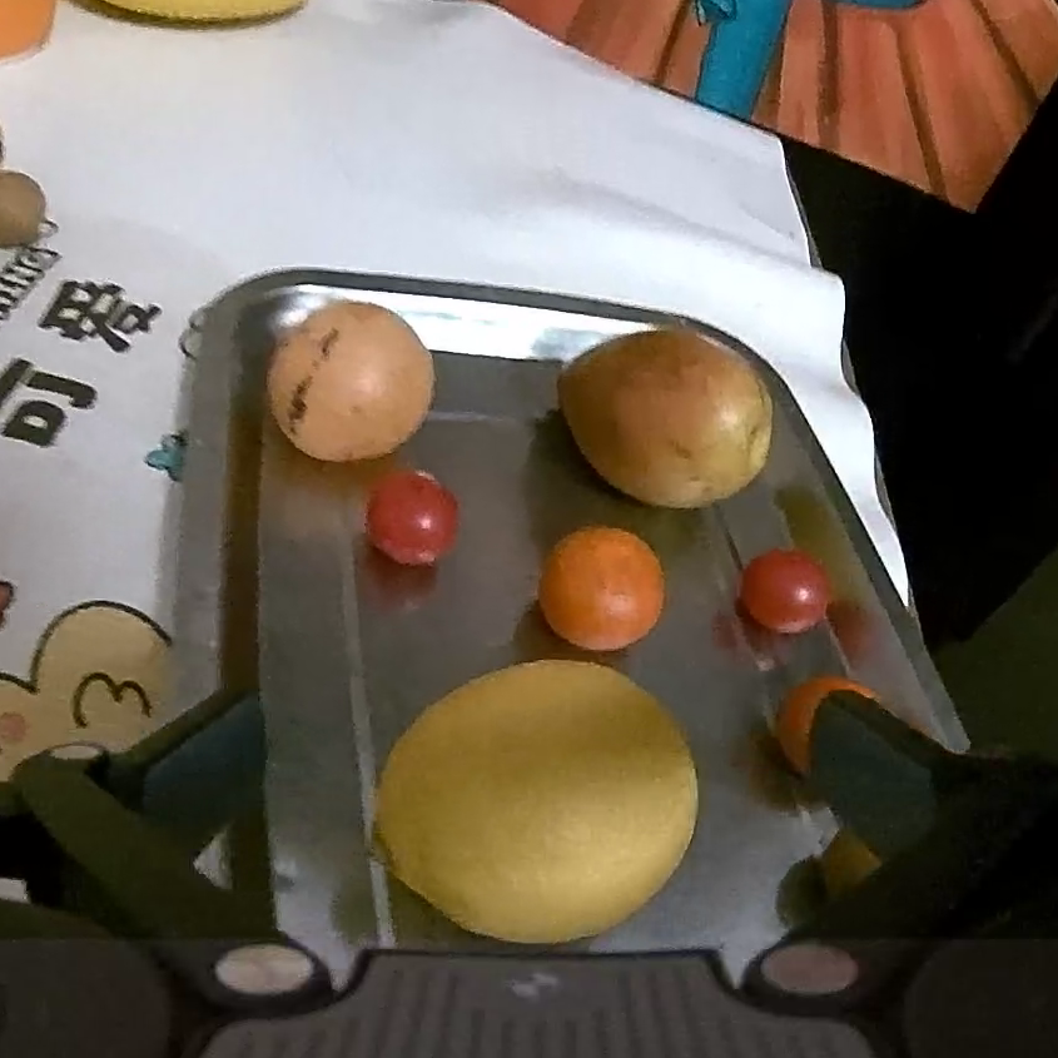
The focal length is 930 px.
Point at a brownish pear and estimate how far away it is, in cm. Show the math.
Pixel: (666, 418)
Edges: (584, 458), (759, 376)
Span in the image = sqrt((759 - 584)**2 + (458 - 376)**2) = 193 px
Physical span ~ 5.8 cm
Depth = focal length * physical span / span in the image = 930 * 5.8 / 193 = 27.9 cm
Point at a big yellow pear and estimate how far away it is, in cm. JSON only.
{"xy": [535, 801], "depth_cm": 15.8}
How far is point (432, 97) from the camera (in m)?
0.475
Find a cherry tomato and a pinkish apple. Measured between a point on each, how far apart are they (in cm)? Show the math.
Cherry tomato: at (412, 517), depth ~ 23.9 cm
Pinkish apple: at (348, 381), depth ~ 24.8 cm
Gap across the image ~ 4.1 cm
Depth gap = 24.8 - 23.9 = 0.9 cm
Total distance = sqrt(gap across the image**2 + depth gap**2) = sqrt(4.1**2 + 0.9**2) = 4.2 cm
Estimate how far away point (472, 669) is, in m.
0.231
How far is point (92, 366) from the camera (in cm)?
26.2
